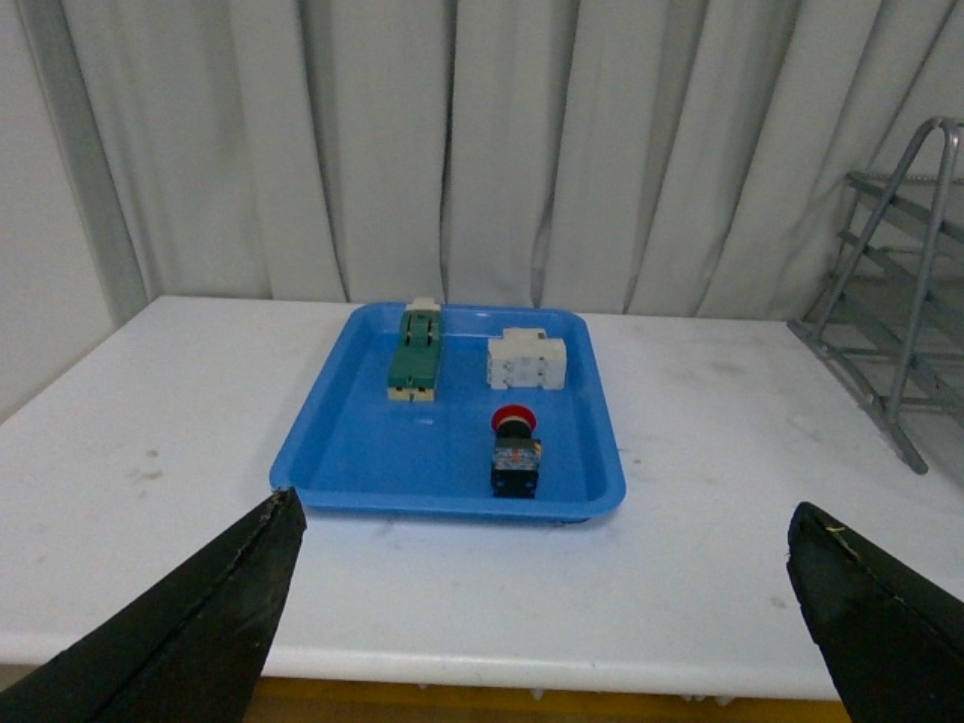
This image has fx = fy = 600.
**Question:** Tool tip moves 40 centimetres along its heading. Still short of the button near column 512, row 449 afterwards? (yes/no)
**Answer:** No.

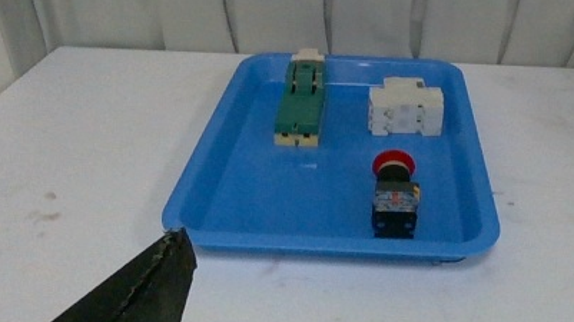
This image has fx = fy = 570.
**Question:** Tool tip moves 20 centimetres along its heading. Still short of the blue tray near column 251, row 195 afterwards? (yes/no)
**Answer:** Yes.

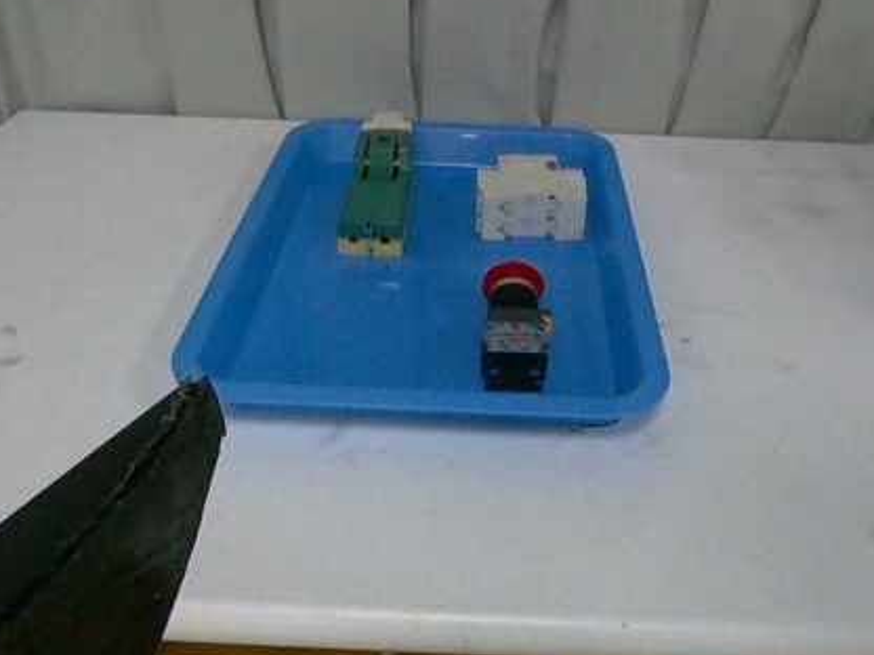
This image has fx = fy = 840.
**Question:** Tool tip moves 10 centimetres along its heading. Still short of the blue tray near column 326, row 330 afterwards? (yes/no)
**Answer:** Yes.

